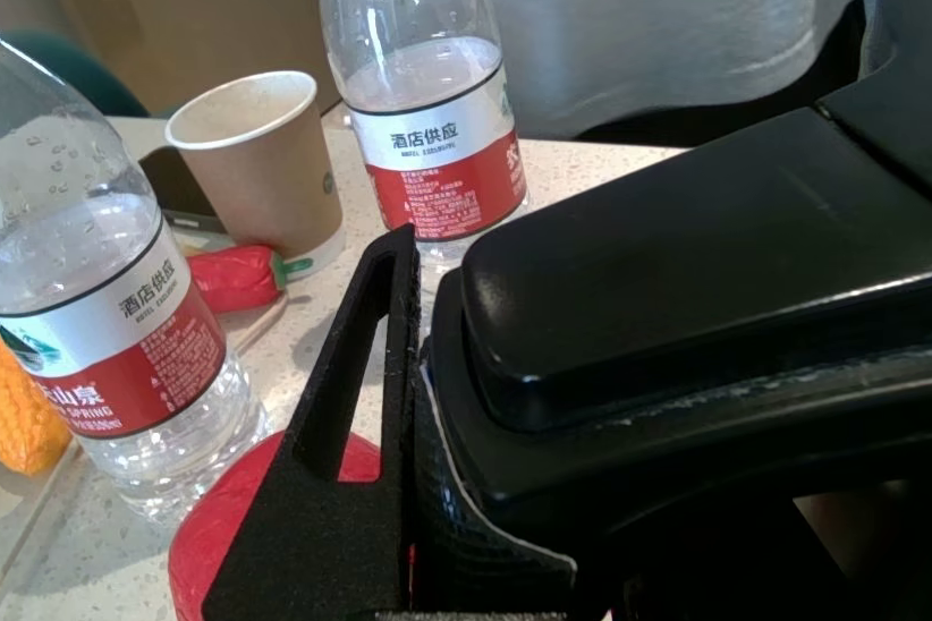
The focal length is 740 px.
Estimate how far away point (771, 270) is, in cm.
6.7
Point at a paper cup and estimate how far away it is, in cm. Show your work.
Location: (271, 213)
Endpoints: (204, 191), (330, 165)
Size in the image = √((330 − 204)² + (191 − 165)²) = 129 px
True size ≈ 6.5 cm
Distance from the camera = focal length × true size / size in the image = 740 × 6.5 / 129 = 37.3 cm
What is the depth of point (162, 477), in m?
0.265
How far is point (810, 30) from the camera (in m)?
0.475
